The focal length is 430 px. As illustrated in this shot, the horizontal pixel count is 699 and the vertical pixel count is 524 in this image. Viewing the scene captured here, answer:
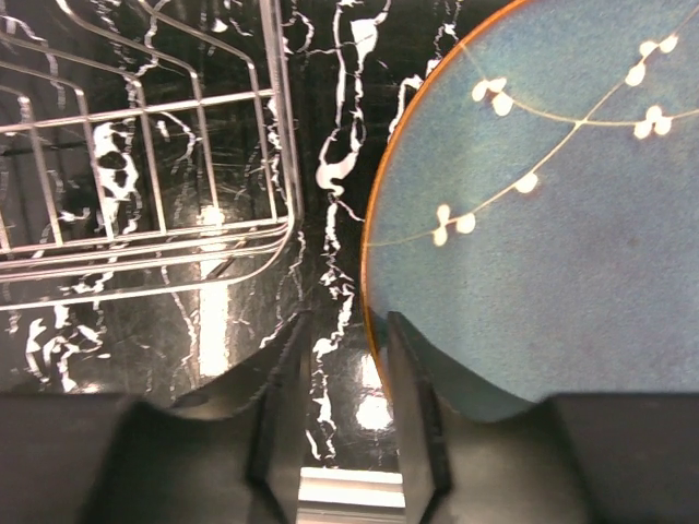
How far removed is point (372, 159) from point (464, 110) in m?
0.08

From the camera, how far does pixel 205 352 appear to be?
257 mm

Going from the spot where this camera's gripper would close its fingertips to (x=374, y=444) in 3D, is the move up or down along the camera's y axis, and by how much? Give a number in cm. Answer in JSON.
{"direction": "down", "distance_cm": 8.9}

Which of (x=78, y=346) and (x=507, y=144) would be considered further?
(x=78, y=346)

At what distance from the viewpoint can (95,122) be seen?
24.2cm

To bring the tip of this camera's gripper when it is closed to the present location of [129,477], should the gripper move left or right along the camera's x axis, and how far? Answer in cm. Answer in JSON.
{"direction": "left", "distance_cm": 1.8}

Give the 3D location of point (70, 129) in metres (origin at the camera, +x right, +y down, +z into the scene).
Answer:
(-0.163, -0.079, 0.243)

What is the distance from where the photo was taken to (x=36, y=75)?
0.24m

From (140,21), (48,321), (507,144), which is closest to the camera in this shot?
(507,144)

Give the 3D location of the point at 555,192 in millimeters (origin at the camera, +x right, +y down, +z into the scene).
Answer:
(82, -30, 172)

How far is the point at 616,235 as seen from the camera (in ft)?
0.57

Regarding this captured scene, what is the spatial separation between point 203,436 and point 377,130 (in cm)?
21.4

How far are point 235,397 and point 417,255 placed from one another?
10.6 cm

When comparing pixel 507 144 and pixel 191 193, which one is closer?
pixel 507 144

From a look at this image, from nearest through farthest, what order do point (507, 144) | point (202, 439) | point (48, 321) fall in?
1. point (202, 439)
2. point (507, 144)
3. point (48, 321)

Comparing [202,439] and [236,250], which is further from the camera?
[236,250]

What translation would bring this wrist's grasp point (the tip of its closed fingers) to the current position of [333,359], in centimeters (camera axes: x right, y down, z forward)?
(-1.0, 3.6, 10.5)

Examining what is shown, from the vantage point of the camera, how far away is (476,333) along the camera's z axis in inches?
7.03

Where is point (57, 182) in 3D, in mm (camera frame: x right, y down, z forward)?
(-174, -49, 248)

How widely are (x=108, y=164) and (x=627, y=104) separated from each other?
0.856 ft

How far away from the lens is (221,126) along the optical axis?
0.24 metres

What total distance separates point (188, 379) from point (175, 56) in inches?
7.38

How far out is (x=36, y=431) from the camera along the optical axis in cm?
3.2

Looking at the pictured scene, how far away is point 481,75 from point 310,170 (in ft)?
0.36

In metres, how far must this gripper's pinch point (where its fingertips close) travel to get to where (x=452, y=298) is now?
0.05

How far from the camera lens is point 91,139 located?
0.799 ft

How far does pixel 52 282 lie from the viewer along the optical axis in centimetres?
25.6
